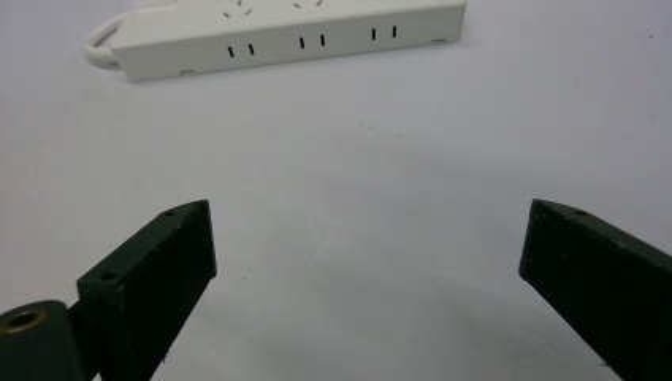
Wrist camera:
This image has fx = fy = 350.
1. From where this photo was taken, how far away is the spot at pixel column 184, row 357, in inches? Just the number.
4.6
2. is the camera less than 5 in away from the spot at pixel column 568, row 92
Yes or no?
no
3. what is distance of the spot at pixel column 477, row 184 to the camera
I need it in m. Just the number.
0.149
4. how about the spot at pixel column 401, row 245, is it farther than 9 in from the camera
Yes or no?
no
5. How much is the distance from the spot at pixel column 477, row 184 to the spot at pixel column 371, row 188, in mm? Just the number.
46
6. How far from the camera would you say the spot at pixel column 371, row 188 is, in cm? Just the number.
15.2
